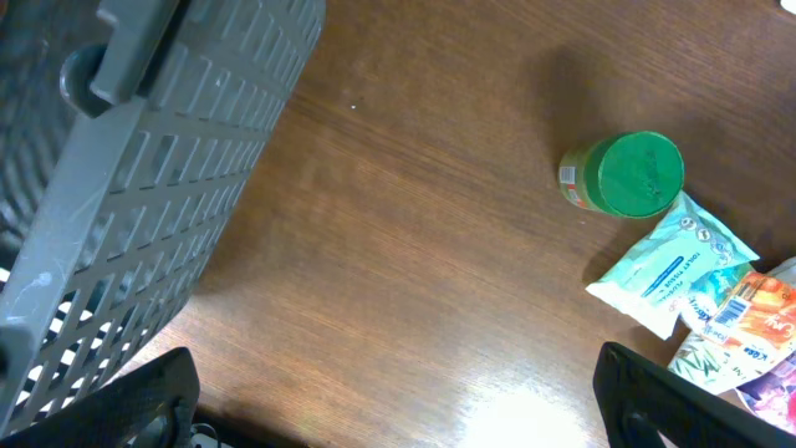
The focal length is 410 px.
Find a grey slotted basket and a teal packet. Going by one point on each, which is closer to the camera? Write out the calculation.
Grey slotted basket: pixel (158, 157), depth ≈ 17.4 cm
Teal packet: pixel (692, 248), depth ≈ 34.7 cm
Depths: 17.4 < 34.7
Closer: grey slotted basket
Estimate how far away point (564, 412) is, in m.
0.419
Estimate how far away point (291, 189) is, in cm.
38.7
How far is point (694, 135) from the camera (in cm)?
38.0
